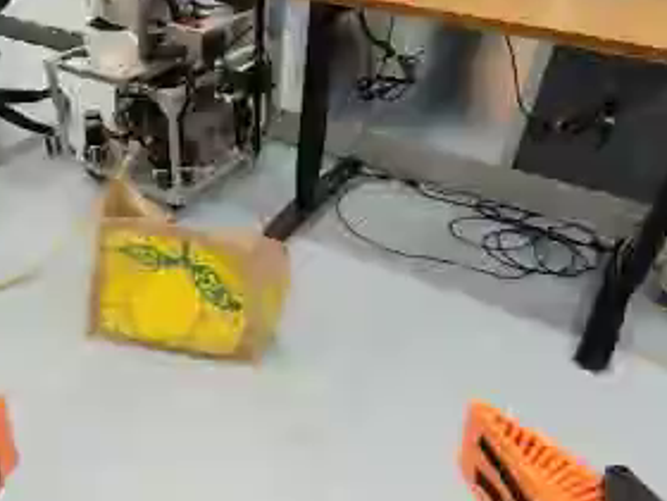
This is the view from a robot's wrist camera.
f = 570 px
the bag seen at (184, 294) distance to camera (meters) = 1.244
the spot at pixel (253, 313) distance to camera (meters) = 1.221
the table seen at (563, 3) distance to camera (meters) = 1.242
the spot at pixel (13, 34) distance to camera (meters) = 2.988
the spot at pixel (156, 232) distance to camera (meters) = 1.208
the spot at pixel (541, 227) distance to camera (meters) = 1.885
